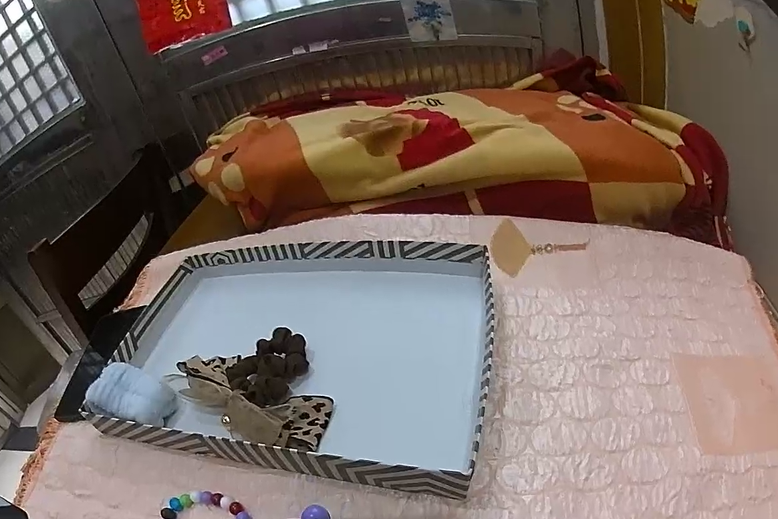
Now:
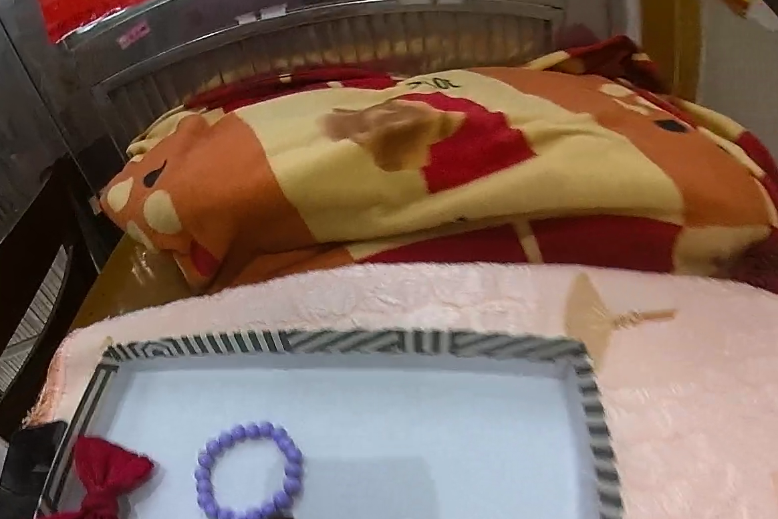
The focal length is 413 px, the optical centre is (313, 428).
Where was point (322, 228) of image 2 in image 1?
[333, 192]
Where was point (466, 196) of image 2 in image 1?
[426, 171]
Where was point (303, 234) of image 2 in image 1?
[321, 195]
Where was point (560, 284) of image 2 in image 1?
[490, 225]
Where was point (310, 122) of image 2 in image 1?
[332, 127]
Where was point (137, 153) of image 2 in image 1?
[215, 143]
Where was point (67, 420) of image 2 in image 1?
[147, 305]
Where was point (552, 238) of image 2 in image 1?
[490, 198]
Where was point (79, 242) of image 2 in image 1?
[158, 212]
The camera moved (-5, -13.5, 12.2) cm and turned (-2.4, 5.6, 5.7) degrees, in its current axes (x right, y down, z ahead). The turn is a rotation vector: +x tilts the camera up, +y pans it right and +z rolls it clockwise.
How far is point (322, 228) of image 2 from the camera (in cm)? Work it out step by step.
Same point in image 1: (333, 192)
Lens distortion: too large to triangulate
Depth ≈ 26.5 cm
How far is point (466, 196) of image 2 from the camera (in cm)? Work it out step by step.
Same point in image 1: (426, 171)
Lens distortion: too large to triangulate
Depth ≈ 23.3 cm
